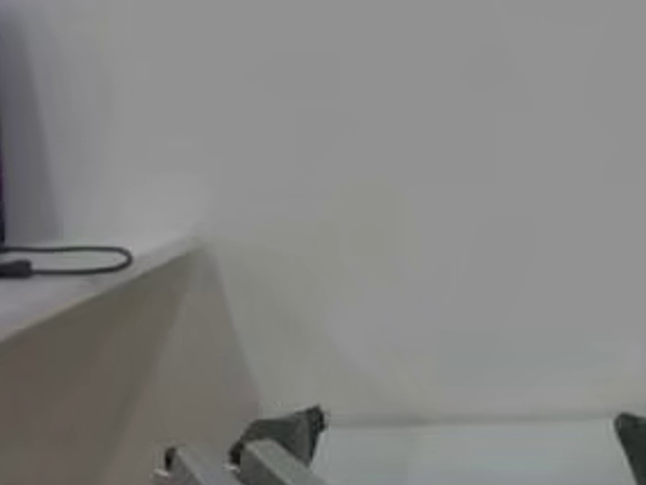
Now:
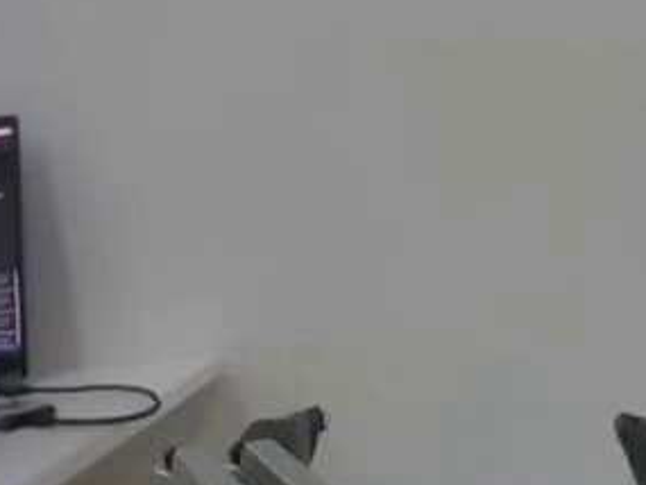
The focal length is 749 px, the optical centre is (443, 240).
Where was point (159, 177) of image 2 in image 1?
[136, 47]
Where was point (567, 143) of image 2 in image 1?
[549, 21]
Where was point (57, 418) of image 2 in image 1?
[32, 269]
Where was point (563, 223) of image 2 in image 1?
[541, 102]
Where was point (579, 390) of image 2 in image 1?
[550, 270]
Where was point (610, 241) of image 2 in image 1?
[588, 121]
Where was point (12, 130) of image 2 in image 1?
out of view
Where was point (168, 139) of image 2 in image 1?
[145, 7]
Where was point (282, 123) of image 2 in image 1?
out of view
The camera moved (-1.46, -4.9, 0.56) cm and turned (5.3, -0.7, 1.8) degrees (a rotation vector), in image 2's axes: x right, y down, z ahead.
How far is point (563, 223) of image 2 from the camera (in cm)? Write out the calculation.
In image 1: (541, 102)
Lens distortion: small
Corrected for the turn = (541, 102) rotated by (-5.3, 0.7, -1.8) degrees = (546, 169)
Disparity in y = 169 - 223 = -54 px
Pixels from centre = 169 - 240 = -71 px
Depth = (focal length * move down - pixels from centre * move ahead) / disparity = (749 * (-4.9) - (-71) * 0.56) / (-54) = (-3670.1 - (-39.76)) / (-54) = -3630.34 / (-54) = 67.2 cm
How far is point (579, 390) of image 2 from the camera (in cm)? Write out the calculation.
In image 1: (550, 270)
Lens distortion: small
Corrected for the turn = (550, 270) rotated by (-5.3, 0.7, -1.8) degrees = (562, 336)
Disparity in y = 336 - 390 = -54 px
Pixels from centre = 336 - 240 = 96 px
Depth = (focal length * move down - pixels from centre * move ahead) / disparity = (749 * (-4.9) - 96 * 0.56) / (-54) = (-3670.1 - 53.76) / (-54) = -3723.86 / (-54) = 69.0 cm
